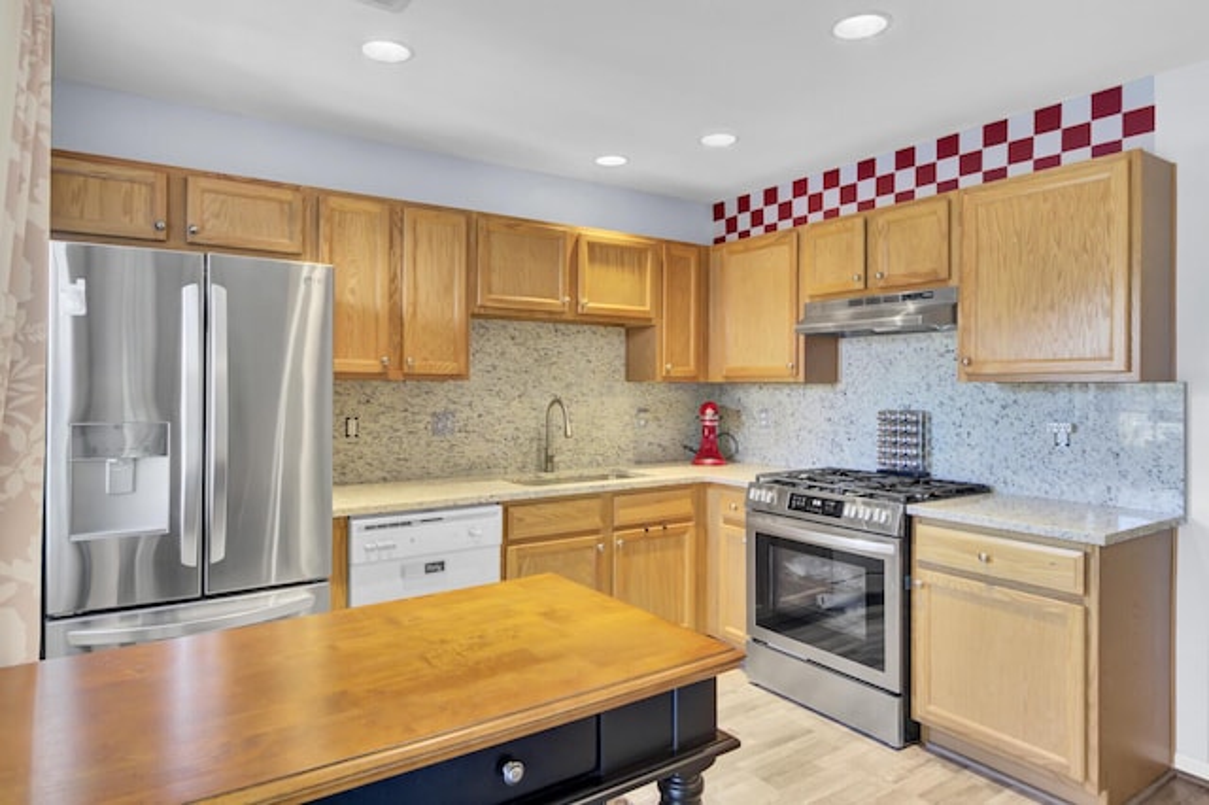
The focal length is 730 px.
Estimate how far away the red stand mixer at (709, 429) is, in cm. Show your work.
Endpoints: (709, 400), (709, 465)
Real size: about 38.0 cm
Apparent size = 465 - 400 = 65 px
Distance = focal length * real size / apparent size = 730 * 38.0 / 65 = 426.8 cm
